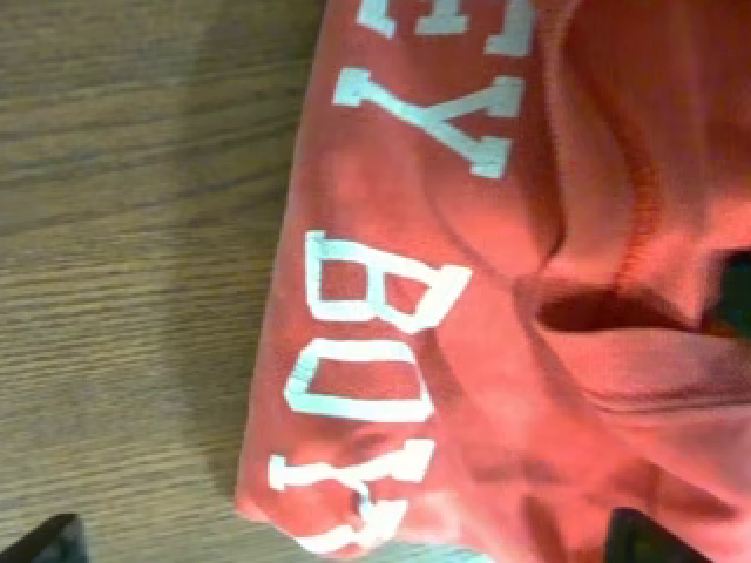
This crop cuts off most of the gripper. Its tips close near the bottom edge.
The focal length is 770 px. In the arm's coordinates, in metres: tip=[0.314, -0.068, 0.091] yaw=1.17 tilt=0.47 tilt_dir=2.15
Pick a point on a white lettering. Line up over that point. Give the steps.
White lettering: pixel (327, 350)
Spot straight below the gripper: (246, 398)
Error right in the picture ≈ 0.015 m
Error up in the picture ≈ 0.014 m
Picture right, in the arm's axes = (cos(yaw), sin(yaw)) = (cos(1.17), sin(1.17)) = (0.390, 0.921)
Picture up, in the arm's axes = (-sin(yaw), cos(yaw)) = (-0.921, 0.390)
Move = error right × picture right + error up × picture up = 0.015 × (0.390, 0.921) + 0.014 × (-0.921, 0.390) = (-0.007, 0.019) m
Target = tip + move = (0.314, -0.068) + (-0.007, 0.019) = (0.307, -0.049) m
Distance to move = √((-0.007)² + 0.019²) = 0.02025 m
Already lined up (within 0.02 m)? 0.02025 ≥ 0.02, so no
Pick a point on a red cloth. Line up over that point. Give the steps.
Red cloth: pixel (503, 390)
Spot straight below the gripper: (246, 398)
Error right in the picture ≈ 0.057 m
Error up in the picture ≈ 0.004 m
Picture right, in the arm's axes = (cos(yaw), sin(yaw)) = (cos(1.17), sin(1.17)) = (0.390, 0.921)
Picture up, in the arm's axes = (-sin(yaw), cos(yaw)) = (-0.921, 0.390)
Move = error right × picture right + error up × picture up = 0.057 × (0.390, 0.921) + 0.004 × (-0.921, 0.390) = (0.019, 0.054) m
Target = tip + move = (0.314, -0.068) + (0.019, 0.054) = (0.333, -0.014) m
Distance to move = √(0.019² + 0.054²) = 0.057 m
Already lined up (within 0.02 m)? 0.057 ≥ 0.02, so no
